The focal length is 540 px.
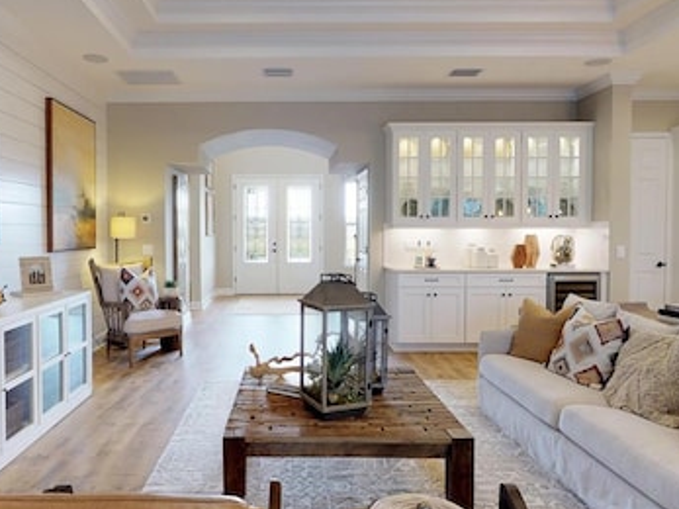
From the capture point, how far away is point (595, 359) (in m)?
3.13

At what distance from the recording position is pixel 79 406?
3743 millimetres

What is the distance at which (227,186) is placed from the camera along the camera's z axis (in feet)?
34.6

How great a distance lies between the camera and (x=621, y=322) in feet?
10.5

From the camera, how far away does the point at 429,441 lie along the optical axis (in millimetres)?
2270

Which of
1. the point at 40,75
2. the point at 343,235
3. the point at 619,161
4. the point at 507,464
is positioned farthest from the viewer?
the point at 343,235

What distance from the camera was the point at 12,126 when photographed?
3.83 m

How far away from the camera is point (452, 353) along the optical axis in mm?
5745

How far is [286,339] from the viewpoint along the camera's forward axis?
6393 millimetres

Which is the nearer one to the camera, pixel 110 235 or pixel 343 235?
pixel 110 235

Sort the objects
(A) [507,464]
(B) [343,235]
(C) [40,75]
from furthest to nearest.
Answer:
(B) [343,235]
(C) [40,75]
(A) [507,464]

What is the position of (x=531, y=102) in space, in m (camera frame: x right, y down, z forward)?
(2.10, -1.70, 6.22)

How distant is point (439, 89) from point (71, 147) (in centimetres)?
388

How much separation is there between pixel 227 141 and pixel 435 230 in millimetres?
2620

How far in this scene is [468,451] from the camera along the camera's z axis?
2278 millimetres

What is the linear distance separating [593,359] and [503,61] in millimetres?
3045

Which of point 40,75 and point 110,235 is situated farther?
point 110,235

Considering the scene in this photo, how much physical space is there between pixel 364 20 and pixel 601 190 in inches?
124

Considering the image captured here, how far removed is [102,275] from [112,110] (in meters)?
2.03

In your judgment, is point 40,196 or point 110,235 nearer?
point 40,196

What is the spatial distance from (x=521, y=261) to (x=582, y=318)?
2825 mm

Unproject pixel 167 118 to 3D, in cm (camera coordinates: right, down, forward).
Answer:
(-199, -156, 592)

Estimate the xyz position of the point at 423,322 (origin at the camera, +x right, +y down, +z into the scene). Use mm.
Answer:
(840, 695, 5701)
